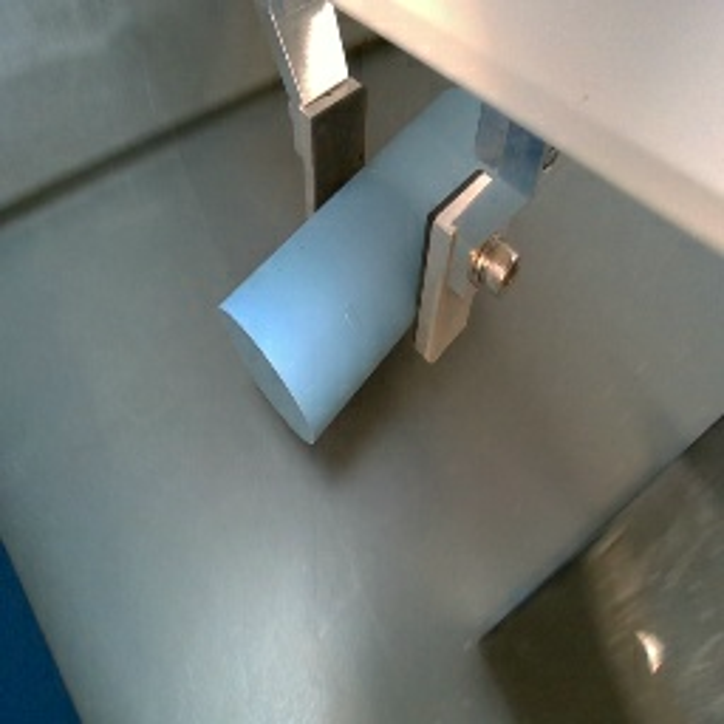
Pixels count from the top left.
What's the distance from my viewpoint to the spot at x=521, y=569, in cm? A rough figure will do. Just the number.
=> 13
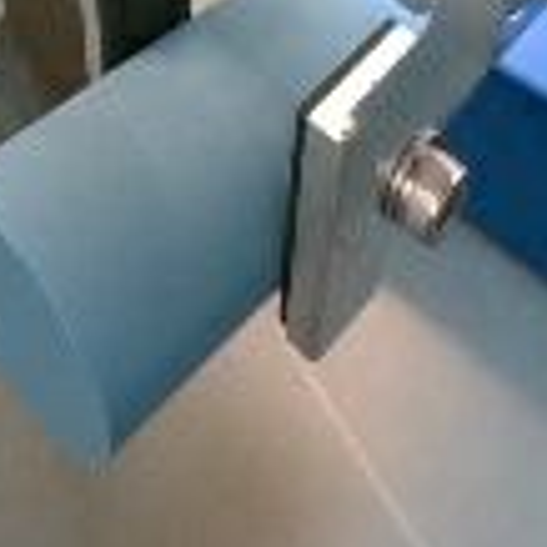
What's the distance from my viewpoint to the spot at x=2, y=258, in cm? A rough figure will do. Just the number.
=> 11
